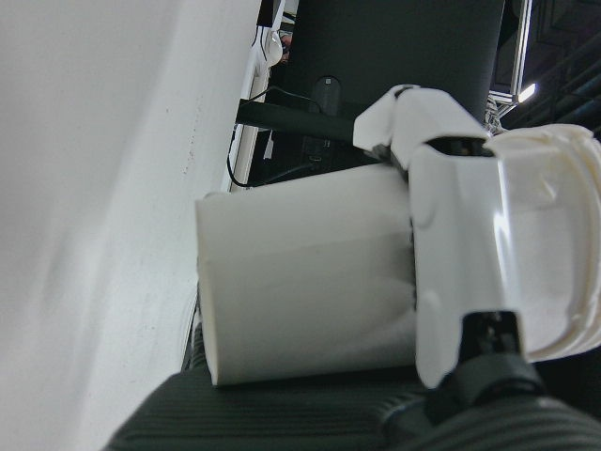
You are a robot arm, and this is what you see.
(1) How much distance separates the camera from the spot at pixel (251, 417)? No need to be exact.
Solution: 96 mm
(2) How much distance separates the camera from the spot at pixel (65, 85)? No need to be exact.
Solution: 165 mm
(3) How much distance separates the camera from the spot at pixel (414, 317)? No need to be exact.
Solution: 103 mm
(4) How much distance separates the camera from the spot at pixel (234, 307)? No need to be exact.
Solution: 104 mm
(5) How much distance separates the camera from the spot at pixel (236, 19)? No need to be exact.
Solution: 402 mm
(6) How much distance separates the camera from the spot at pixel (551, 335)? No need to be exact.
Solution: 115 mm
